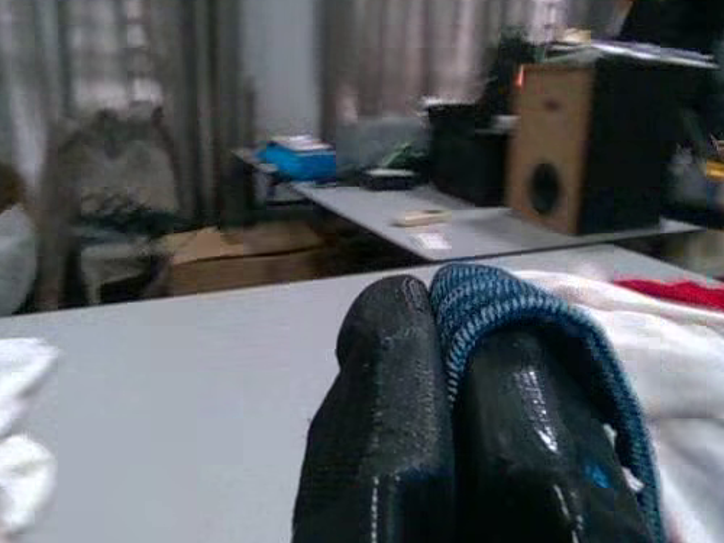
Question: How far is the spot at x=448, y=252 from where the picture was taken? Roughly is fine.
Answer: 965 mm.

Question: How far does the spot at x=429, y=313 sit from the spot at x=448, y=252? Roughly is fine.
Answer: 899 mm.

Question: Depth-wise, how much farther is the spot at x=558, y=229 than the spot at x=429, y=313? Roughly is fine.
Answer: 1019 mm.

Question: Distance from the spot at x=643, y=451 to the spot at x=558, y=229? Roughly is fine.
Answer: 1086 mm.

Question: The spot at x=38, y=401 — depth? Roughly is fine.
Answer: 559 mm.

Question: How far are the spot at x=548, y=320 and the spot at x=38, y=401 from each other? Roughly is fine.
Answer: 598 mm.

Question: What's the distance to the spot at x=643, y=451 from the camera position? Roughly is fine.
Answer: 69 mm.

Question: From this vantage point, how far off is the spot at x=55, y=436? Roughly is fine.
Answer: 507 mm.

